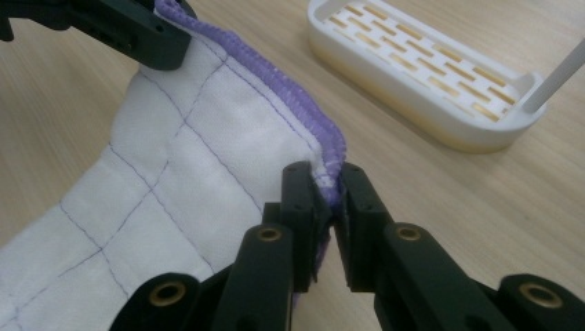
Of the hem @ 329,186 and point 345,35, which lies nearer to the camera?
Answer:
The hem @ 329,186 is nearer the lens.
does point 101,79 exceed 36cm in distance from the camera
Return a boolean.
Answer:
false
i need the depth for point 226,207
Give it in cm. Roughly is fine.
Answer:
Approximately 12cm.
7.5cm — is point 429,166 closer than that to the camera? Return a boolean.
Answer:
false
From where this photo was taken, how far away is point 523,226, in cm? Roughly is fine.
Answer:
I'd estimate 16cm.
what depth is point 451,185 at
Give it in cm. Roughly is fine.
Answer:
Roughly 17cm.
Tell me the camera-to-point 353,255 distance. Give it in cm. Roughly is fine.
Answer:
8cm, roughly.
